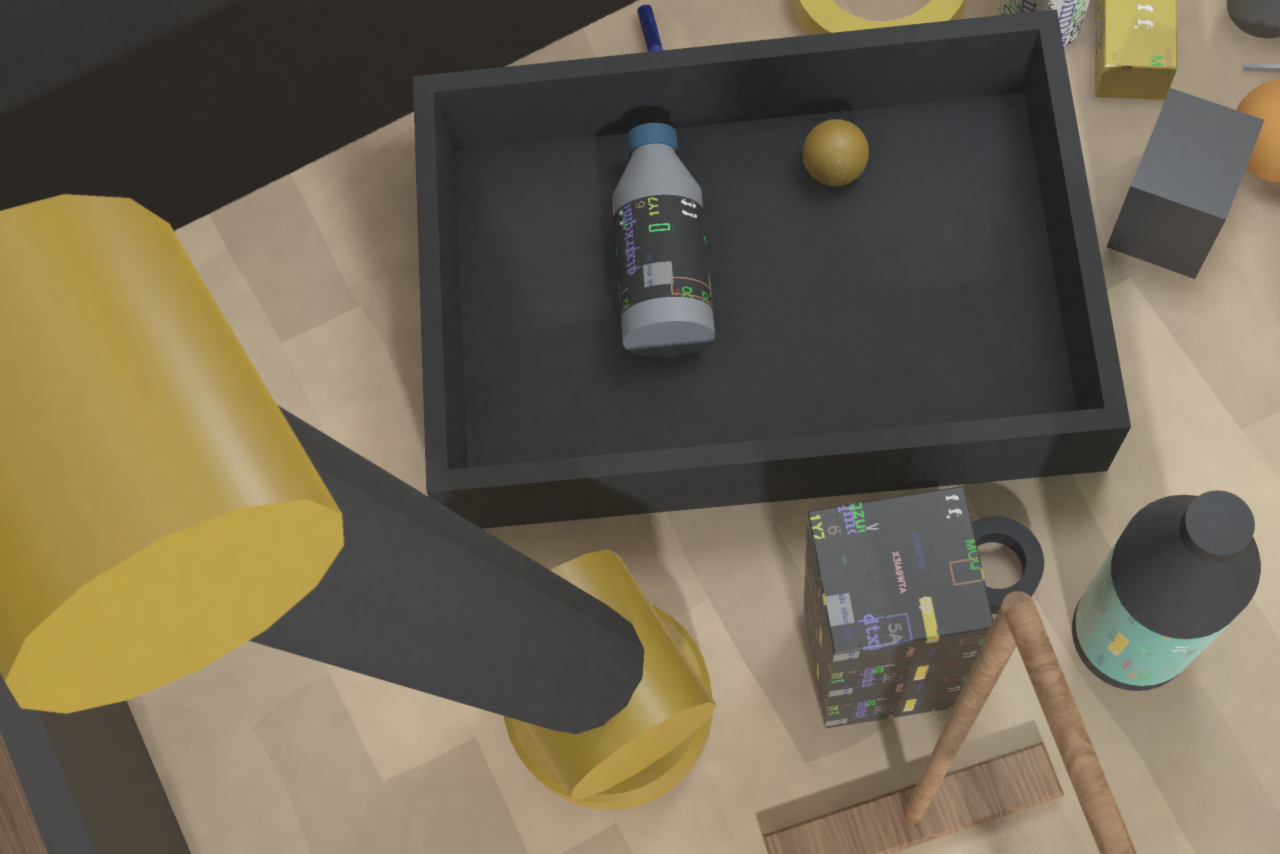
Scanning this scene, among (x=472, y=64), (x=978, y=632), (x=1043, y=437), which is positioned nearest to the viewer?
(x=978, y=632)

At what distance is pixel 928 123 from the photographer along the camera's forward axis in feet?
3.61

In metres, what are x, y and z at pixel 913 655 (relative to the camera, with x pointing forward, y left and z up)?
(0.832, -0.128, -0.107)

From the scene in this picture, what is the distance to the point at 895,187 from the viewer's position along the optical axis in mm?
1087

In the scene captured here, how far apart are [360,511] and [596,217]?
59.9cm

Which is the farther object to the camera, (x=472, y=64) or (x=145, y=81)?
(x=472, y=64)

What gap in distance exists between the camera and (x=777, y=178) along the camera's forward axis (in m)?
1.09

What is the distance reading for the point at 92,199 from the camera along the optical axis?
432 mm

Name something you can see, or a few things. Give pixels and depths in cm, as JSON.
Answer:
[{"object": "bottle", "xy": [1167, 589], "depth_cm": 82.7}, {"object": "ball", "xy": [835, 152], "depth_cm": 105.7}]

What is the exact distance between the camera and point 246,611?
0.45 metres

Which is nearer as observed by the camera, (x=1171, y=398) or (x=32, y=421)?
(x=32, y=421)

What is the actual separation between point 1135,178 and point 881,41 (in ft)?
0.55

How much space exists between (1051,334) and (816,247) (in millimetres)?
149

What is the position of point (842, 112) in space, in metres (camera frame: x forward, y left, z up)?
(1.107, -0.126, 0.196)

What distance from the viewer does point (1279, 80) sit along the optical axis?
1042 millimetres

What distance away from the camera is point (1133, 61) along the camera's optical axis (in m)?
1.06

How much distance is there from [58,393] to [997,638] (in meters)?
0.29

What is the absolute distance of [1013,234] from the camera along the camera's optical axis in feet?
3.51
